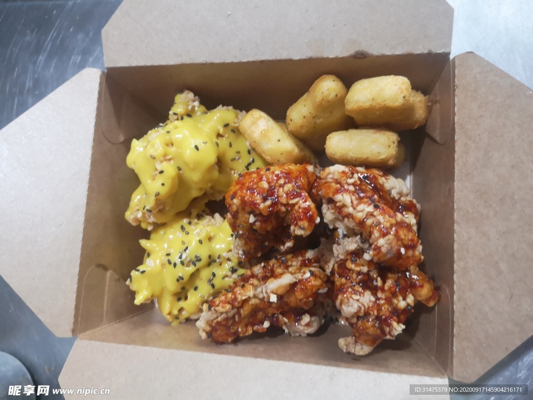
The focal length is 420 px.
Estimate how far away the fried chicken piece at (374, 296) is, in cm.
20.3
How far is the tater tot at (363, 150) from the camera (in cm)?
22.6
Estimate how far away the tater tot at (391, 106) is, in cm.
21.3
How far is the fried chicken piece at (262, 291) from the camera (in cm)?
21.3
